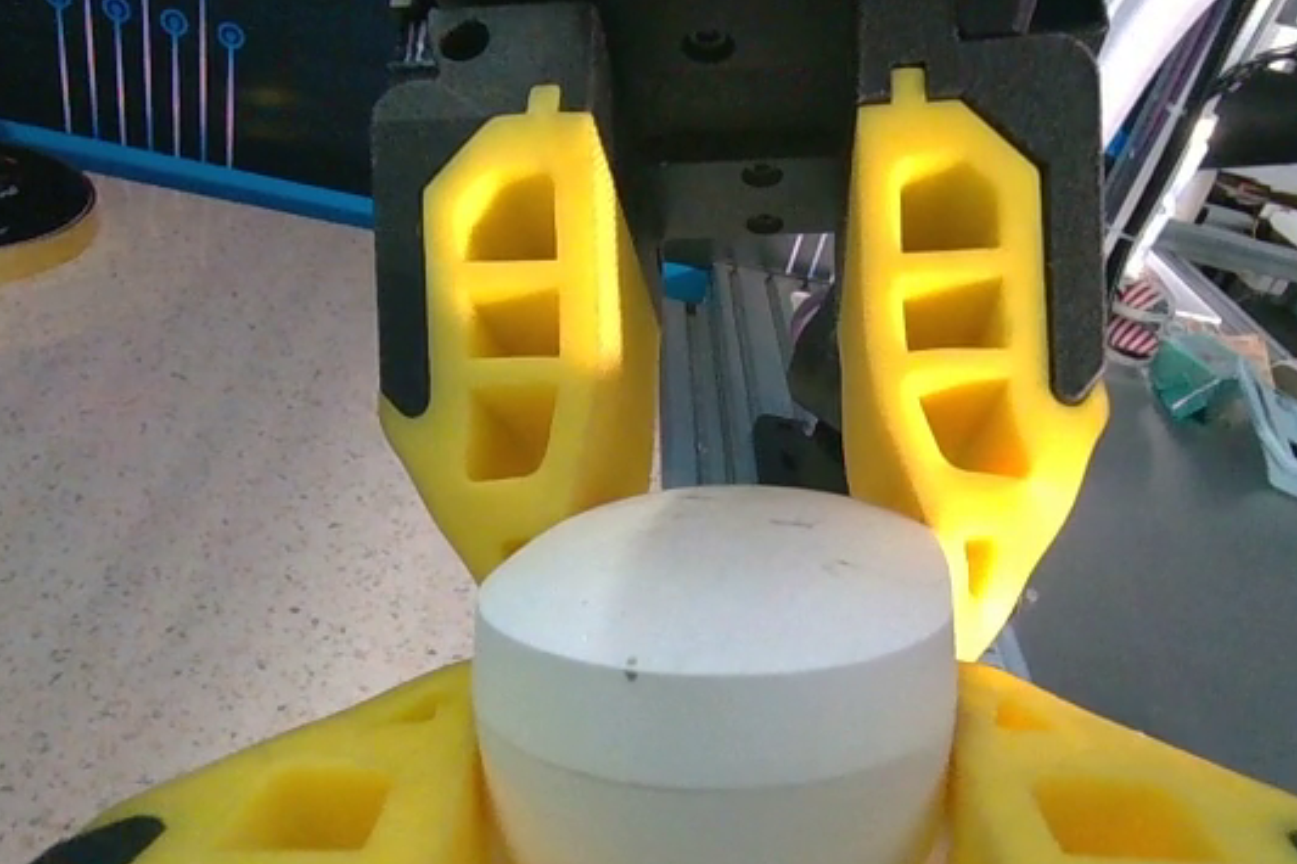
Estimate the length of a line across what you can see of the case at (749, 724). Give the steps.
Physical span ≈ 3.6 cm
Edges: (478, 724), (955, 724)
Span in the image = 955 − 478 = 477 px
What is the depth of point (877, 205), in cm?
10.2
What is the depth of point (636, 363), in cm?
11.7
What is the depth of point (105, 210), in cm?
58.5
